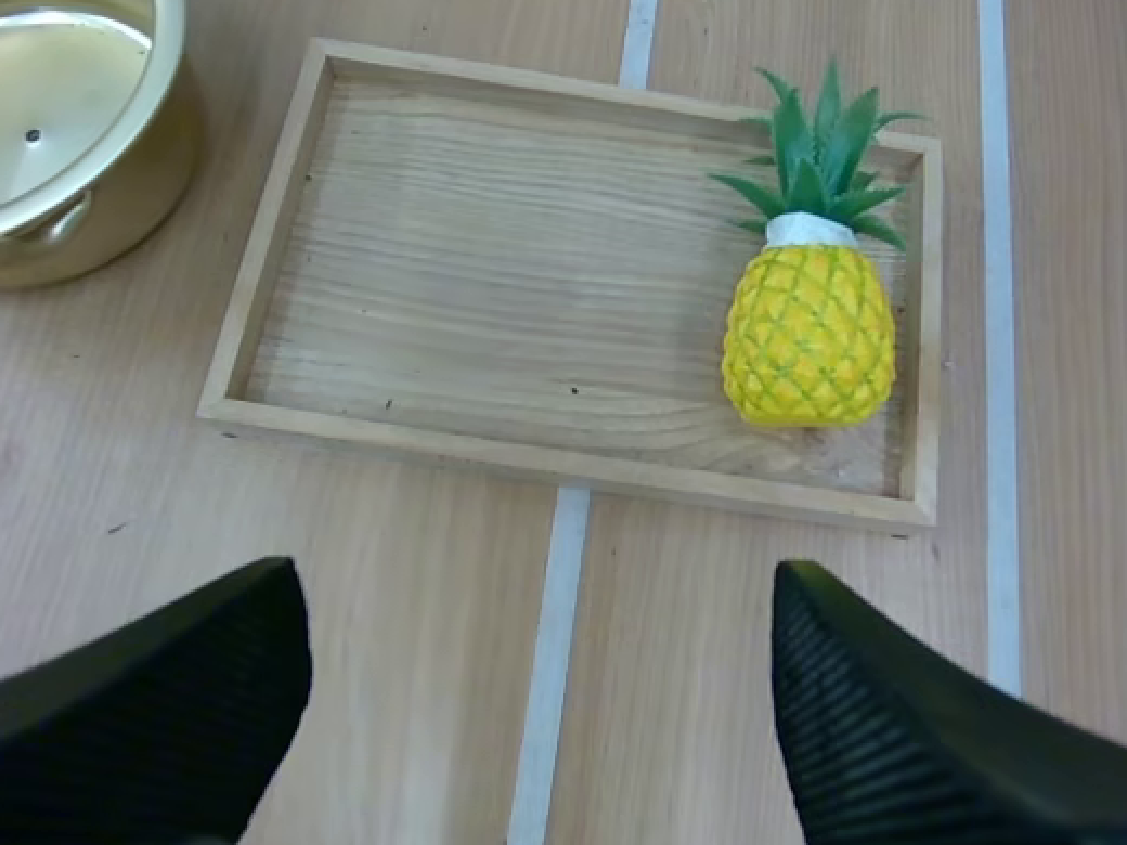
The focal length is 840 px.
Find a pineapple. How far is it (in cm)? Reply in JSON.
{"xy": [809, 339], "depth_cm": 26.9}
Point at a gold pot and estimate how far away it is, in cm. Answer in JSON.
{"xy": [68, 113], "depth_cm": 33.3}
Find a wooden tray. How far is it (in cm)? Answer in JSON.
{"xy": [495, 258], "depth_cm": 32.9}
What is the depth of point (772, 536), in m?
0.31
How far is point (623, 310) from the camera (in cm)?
32.7
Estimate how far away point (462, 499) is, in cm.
30.9
